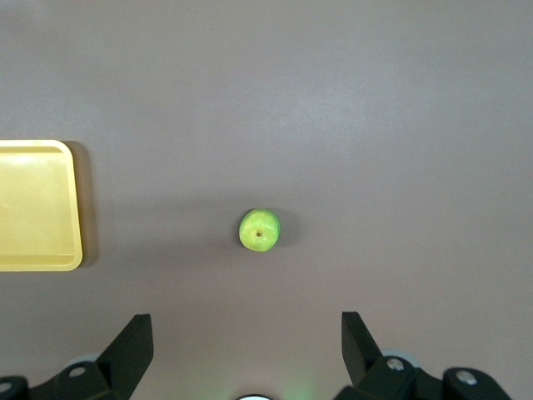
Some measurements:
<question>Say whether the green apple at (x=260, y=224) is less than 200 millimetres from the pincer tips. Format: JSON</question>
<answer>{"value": false}</answer>
